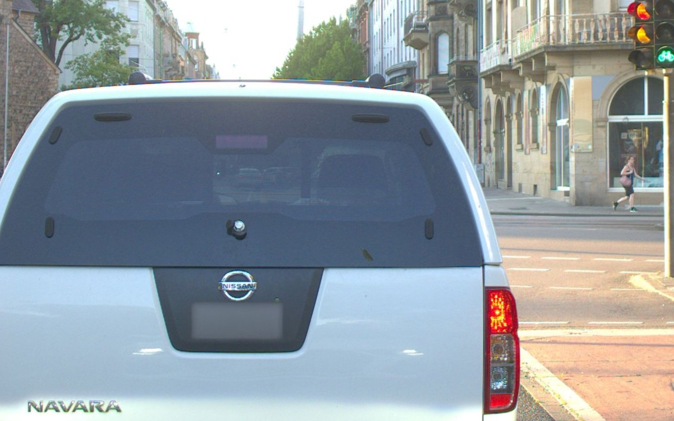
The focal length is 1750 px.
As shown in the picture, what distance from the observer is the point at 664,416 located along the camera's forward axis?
10165 millimetres

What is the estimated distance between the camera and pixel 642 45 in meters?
50.1

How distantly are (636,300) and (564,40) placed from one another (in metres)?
39.1

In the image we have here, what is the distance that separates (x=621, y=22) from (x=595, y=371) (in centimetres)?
3987

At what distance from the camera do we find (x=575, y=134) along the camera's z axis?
183ft

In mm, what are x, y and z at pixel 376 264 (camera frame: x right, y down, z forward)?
(121, 164, 5336)

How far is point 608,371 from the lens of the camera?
12077mm

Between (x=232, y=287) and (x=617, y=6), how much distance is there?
46.9 m

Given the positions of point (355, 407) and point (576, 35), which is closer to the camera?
point (355, 407)

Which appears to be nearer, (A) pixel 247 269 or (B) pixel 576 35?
(A) pixel 247 269

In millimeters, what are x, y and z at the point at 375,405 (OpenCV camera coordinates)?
(115, 583, 5246)

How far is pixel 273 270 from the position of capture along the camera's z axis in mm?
5328

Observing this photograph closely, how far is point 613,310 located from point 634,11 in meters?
35.2

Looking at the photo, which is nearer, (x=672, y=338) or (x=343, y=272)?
(x=343, y=272)

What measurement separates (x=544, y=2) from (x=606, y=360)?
4938cm

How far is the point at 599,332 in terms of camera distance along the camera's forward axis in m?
14.4

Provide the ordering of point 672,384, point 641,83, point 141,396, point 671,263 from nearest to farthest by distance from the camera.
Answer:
point 141,396 → point 672,384 → point 671,263 → point 641,83

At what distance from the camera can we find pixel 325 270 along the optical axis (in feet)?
17.4

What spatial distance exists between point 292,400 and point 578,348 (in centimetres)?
845

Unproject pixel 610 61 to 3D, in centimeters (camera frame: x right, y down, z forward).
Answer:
(798, -433, 5099)

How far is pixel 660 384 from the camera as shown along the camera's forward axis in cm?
1128

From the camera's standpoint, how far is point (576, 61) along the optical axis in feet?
168

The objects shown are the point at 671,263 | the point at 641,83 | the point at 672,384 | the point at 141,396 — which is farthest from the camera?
the point at 641,83
